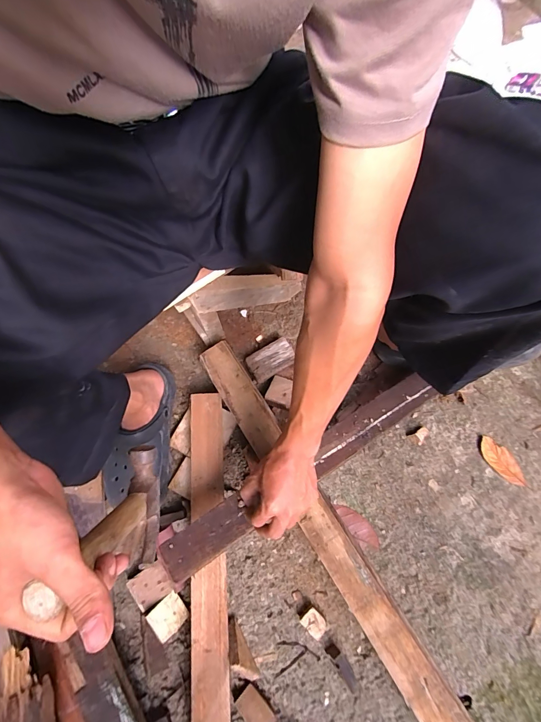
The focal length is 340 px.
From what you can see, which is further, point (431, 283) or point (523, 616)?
point (523, 616)

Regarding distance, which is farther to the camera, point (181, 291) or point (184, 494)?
point (184, 494)

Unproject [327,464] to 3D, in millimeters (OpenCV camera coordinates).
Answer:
(91, 165, 547)

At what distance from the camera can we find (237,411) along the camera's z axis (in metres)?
0.615

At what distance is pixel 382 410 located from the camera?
0.595 metres

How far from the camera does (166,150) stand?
0.300m

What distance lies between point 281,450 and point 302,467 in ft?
0.119

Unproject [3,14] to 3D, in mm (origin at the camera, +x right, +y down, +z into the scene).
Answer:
(-152, -197, 195)

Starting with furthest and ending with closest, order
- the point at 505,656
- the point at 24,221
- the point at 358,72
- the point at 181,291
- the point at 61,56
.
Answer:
the point at 505,656
the point at 181,291
the point at 24,221
the point at 61,56
the point at 358,72

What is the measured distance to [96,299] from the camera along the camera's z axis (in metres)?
0.387

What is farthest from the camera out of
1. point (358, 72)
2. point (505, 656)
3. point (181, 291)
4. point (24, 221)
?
point (505, 656)

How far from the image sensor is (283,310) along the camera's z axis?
788 millimetres

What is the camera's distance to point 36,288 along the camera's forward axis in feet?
1.095

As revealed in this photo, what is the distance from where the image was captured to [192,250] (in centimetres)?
42.4

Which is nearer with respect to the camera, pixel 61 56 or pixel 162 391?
pixel 61 56

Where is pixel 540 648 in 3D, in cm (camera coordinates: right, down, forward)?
(43.4, 46.1, 55.1)

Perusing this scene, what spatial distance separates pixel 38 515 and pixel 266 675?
1.795 feet

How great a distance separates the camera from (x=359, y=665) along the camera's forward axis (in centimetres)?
55.3

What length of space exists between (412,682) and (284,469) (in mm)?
361

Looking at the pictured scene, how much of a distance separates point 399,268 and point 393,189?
0.220ft

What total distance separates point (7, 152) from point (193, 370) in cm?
47.2

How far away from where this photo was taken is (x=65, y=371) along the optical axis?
38.3cm

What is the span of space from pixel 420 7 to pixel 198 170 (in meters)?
0.200
